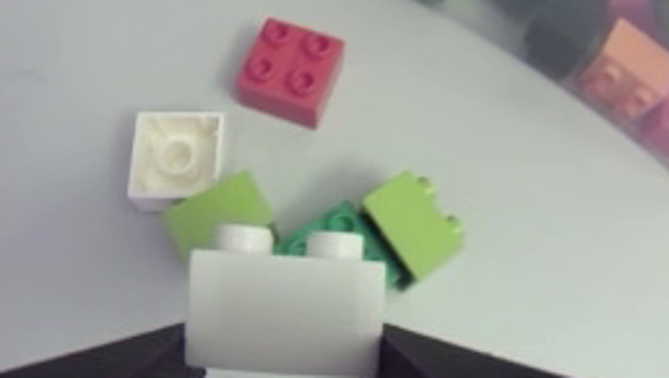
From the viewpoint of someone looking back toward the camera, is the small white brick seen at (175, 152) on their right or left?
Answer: Right
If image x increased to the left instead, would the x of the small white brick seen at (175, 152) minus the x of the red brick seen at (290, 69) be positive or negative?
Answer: Positive
